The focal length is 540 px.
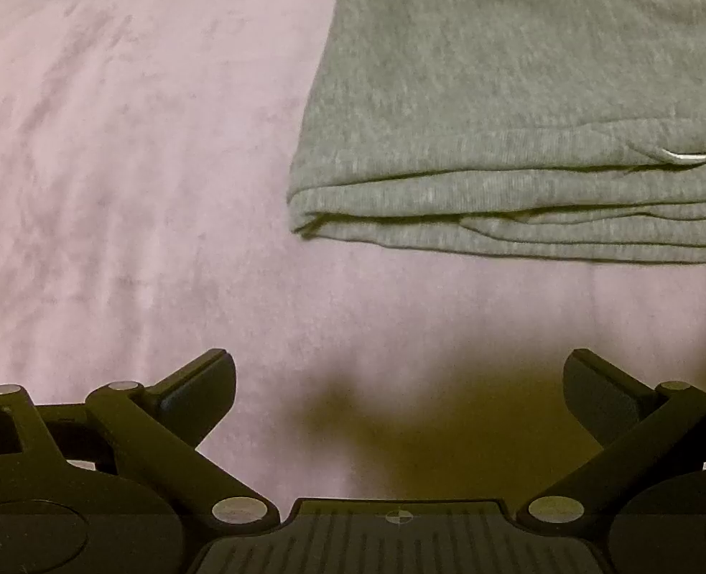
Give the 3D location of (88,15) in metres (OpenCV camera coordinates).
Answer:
(-0.283, -0.269, 0.453)

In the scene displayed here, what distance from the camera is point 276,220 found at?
317mm

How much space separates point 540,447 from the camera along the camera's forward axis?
24.6cm

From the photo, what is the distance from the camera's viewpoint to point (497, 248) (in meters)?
0.277

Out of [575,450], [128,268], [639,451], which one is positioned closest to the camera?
[639,451]

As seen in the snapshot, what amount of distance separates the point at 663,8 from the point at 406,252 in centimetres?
23.5

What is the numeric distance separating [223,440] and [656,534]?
251 mm

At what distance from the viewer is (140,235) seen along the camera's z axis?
13.16 inches

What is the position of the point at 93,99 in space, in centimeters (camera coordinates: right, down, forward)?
(-22.6, -15.2, 39.8)

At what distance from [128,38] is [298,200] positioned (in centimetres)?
29.2

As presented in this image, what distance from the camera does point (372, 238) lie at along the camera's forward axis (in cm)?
29.4

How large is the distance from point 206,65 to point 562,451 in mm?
367

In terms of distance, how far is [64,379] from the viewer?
0.306 meters

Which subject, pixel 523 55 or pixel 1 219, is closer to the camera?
pixel 523 55

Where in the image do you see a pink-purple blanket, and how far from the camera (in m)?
(73, 153), 0.377 m

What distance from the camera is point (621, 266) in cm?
27.5

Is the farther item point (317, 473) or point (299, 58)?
point (299, 58)

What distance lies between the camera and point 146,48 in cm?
41.1
